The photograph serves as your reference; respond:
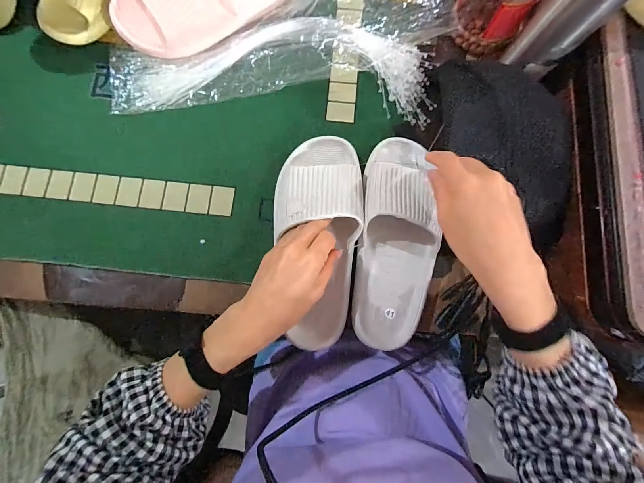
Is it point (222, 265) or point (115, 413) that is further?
point (222, 265)

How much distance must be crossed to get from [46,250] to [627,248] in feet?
2.179

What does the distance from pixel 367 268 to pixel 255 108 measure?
0.272 metres

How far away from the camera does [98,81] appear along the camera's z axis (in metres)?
0.454

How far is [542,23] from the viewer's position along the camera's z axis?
0.364 metres

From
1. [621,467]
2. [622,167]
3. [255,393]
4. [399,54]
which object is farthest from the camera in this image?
[255,393]

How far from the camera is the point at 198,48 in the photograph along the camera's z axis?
43.9 cm

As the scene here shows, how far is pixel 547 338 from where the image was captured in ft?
0.914

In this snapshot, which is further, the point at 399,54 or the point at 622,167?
the point at 399,54

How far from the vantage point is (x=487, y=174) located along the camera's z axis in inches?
11.06

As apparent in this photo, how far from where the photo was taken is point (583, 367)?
0.885 ft

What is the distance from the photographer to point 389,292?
388mm

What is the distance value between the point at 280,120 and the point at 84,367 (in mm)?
466

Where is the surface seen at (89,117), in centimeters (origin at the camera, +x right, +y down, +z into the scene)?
(-32.6, -17.4, 44.5)

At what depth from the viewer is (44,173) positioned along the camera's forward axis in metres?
0.427

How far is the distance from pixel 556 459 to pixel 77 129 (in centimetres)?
66.5

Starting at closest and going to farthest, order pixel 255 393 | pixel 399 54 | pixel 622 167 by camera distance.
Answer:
1. pixel 622 167
2. pixel 399 54
3. pixel 255 393

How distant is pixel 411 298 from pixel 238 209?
0.249m

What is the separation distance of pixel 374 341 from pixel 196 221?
273 mm

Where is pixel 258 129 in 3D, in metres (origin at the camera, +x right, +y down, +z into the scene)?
(-0.088, -0.155, 0.437)

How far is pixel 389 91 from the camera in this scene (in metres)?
0.435

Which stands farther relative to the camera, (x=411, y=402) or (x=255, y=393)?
(x=255, y=393)

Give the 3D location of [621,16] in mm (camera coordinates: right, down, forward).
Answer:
(322, -242, 341)
